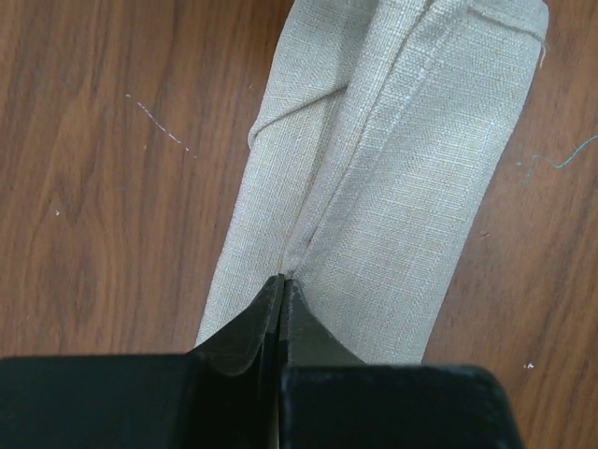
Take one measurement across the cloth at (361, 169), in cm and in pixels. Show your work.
Physical span: about 9.5 cm
Endpoints: (250, 134), (478, 206)
Span in pixels = sqrt((478 - 250)^2 + (206 - 134)^2) = 239 px
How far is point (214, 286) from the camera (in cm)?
16.2
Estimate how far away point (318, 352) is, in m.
0.077
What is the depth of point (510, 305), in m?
0.153
